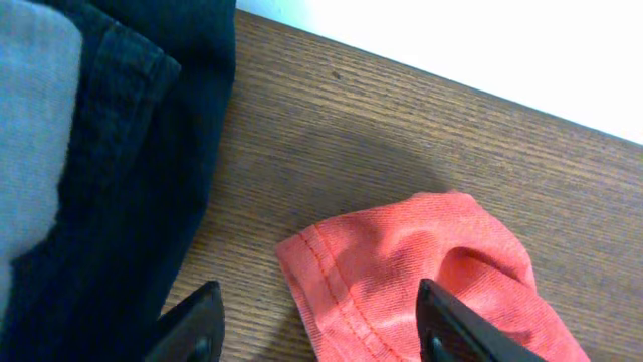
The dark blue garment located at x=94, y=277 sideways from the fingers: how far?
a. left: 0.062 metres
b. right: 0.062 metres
a
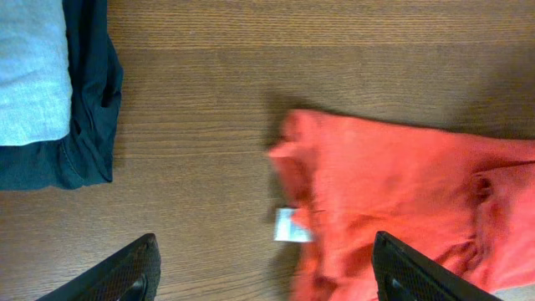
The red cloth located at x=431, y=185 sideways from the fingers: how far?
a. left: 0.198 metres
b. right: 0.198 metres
b
